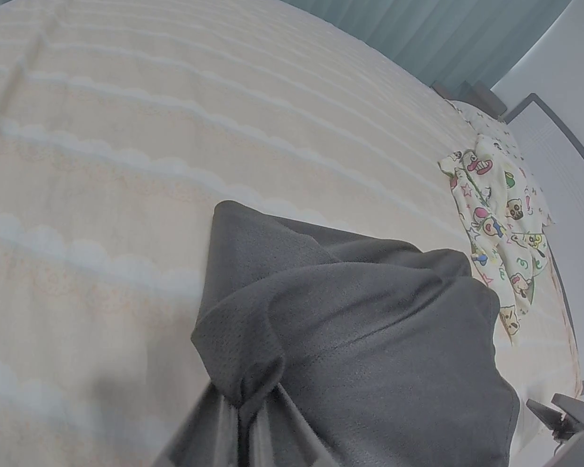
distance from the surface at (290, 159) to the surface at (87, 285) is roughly 0.181 m
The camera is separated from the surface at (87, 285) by 0.092 m.
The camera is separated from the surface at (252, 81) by 0.262 m.
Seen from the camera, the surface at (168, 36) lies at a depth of 0.244 m.
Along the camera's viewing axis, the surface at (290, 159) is 0.213 m out.
